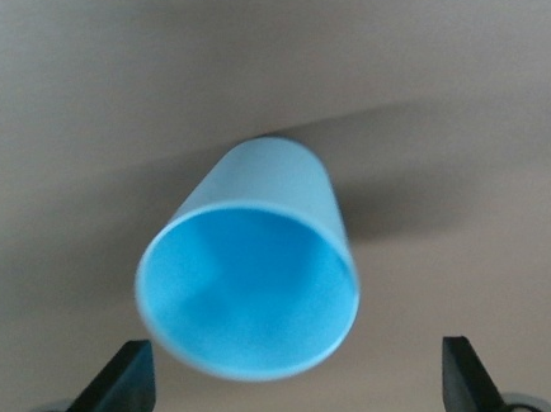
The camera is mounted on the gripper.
Before approaching the blue cup, the arm must first move 2.5 cm left and 0.1 cm up.
The camera is separated from the blue cup by 21.3 cm.
